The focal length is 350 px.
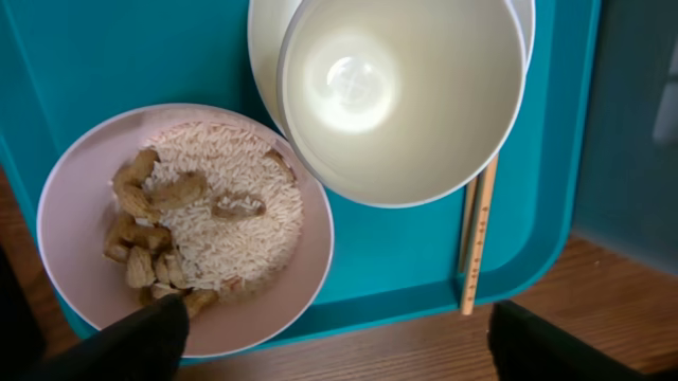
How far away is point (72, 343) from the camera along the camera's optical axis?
0.668 ft

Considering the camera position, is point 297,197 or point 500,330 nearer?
point 500,330

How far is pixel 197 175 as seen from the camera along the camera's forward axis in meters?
0.169

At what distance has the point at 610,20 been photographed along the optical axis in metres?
0.183

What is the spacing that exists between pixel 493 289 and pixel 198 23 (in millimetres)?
236

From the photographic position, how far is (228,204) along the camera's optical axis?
17.3cm

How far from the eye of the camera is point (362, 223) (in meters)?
0.212

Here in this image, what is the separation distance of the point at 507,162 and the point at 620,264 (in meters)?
0.145

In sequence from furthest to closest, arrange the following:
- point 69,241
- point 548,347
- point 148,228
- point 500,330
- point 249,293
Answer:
point 249,293 → point 148,228 → point 69,241 → point 500,330 → point 548,347

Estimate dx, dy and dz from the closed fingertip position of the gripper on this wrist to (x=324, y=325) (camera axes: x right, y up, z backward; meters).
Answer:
(-0.009, -0.050, -0.120)

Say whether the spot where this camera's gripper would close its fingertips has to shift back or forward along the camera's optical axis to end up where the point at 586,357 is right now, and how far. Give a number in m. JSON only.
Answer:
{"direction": "back", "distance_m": 0.032}

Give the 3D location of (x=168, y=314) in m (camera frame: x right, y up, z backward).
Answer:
(-0.043, -0.031, -0.086)

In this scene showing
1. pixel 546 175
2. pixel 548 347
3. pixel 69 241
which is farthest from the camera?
pixel 546 175

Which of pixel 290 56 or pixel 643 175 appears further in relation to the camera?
pixel 643 175

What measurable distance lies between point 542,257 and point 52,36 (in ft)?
0.991

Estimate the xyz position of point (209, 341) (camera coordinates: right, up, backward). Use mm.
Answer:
(-65, -75, -170)

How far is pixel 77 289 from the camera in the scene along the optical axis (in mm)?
148

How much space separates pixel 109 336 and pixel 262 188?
0.377ft

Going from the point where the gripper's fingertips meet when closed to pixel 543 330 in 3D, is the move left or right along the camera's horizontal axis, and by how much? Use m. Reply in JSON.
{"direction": "right", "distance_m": 0.045}

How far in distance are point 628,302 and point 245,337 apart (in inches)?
12.17

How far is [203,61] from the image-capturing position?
0.169 m

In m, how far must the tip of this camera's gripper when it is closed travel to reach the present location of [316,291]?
0.071

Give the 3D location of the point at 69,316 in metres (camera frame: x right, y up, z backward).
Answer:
(-0.143, -0.066, -0.180)

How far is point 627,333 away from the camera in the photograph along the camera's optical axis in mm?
295

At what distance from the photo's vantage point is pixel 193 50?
167 millimetres

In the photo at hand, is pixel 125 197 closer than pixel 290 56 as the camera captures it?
No

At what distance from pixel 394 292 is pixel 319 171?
15.1cm
